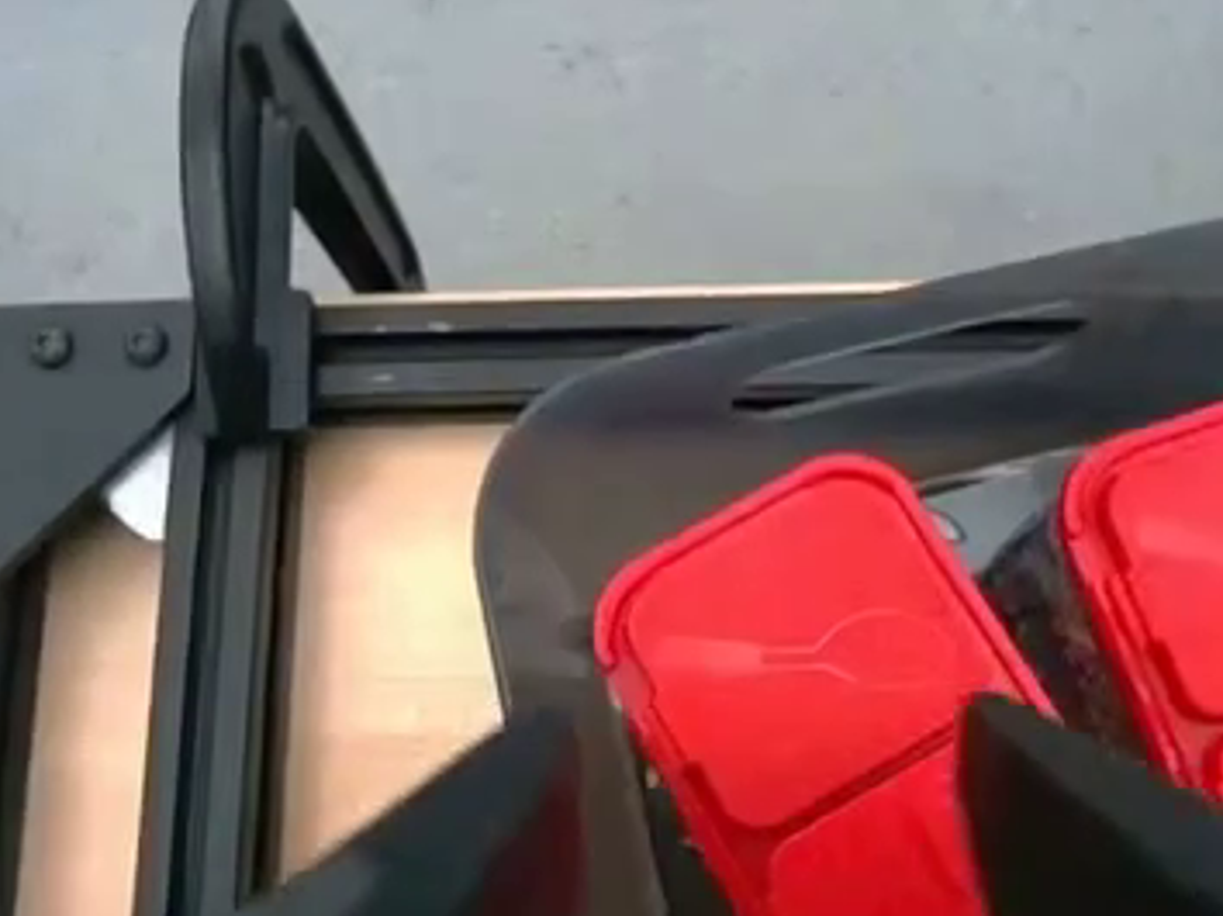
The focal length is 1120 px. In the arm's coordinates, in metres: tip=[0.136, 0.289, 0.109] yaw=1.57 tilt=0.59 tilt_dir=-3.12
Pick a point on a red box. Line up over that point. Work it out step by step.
Red box: at (799, 634)
Going straight down, the gripper lands at: (750, 773)
Offset right in the image ≈ 0.006 m
Offset up in the image ≈ 0.017 m
Image right, in the arm's axes = (cos(yaw), sin(yaw)) = (cos(1.57), sin(1.57)) = (0.001, 1.000)
Image up, in the arm's axes = (-sin(yaw), cos(yaw)) = (-1.000, 0.001)
Move = offset right * image right + offset up * image up = 0.006 * (0.001, 1.000) + 0.017 * (-1.000, 0.001) = (-0.017, 0.006) m
New position = tip + move = (0.136, 0.289) + (-0.017, 0.006) = (0.119, 0.295) m
Length of the move = sqrt((-0.017)^2 + 0.006^2) = 0.018 m
Lined up before the move (within 0.02 m)? 0.018 < 0.02, so yes
